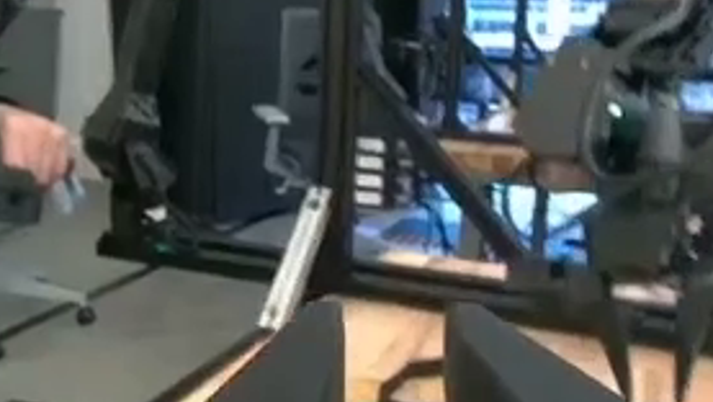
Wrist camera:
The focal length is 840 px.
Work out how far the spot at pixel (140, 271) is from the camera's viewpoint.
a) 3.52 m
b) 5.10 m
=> a
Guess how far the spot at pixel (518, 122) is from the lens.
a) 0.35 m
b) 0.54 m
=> b
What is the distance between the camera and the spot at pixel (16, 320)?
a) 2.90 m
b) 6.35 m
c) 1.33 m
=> a
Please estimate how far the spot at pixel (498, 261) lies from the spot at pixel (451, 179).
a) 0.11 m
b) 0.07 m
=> a
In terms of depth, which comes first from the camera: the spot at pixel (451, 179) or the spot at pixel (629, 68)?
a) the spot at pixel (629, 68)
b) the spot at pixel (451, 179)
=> a
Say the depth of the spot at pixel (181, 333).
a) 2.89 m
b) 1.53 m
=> a
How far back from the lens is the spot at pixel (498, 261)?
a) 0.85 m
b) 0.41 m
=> a
